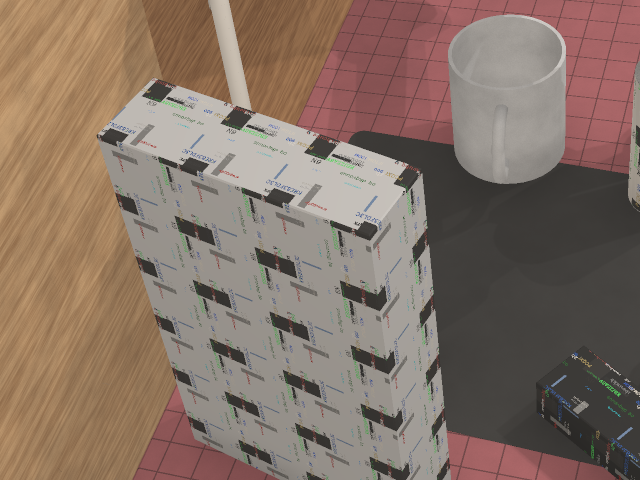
The camera depth at the mug at column 509, row 116 is 107.5 centimeters.
A string stretched from the mug at column 509, row 116 to the surface at column 517, row 344 would measure 18.1 centimeters.
Along the camera's viewing axis, the box at column 284, row 287 is 78.0 centimeters out.
The surface at column 338, row 459 sits 89.1 centimeters from the camera.
Of the surface at column 517, row 344 and the surface at column 355, row 231, the one with the larger depth is the surface at column 517, row 344.
